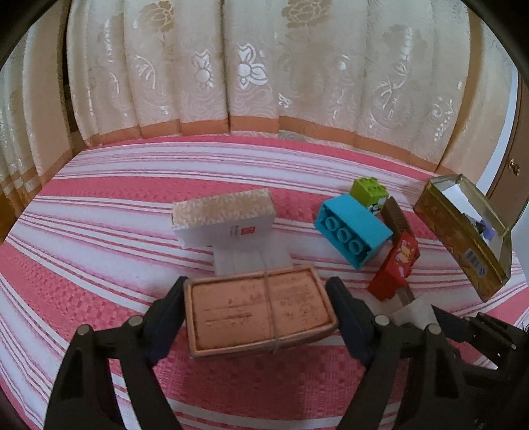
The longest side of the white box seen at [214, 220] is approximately 0.074m.
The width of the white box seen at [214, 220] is 0.034m.
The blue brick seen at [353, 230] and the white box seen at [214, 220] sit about 0.109m from each other.
